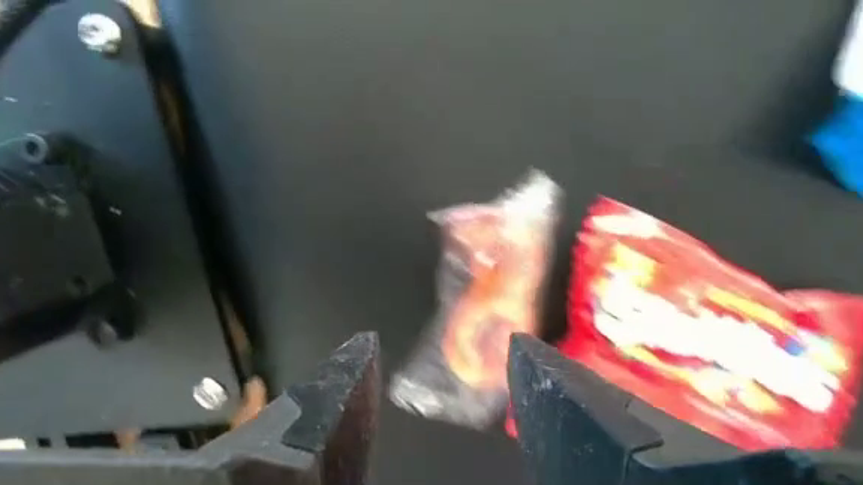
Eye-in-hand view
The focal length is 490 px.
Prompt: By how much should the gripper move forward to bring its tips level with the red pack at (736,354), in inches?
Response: 0.7

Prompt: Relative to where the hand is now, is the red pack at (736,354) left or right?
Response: right

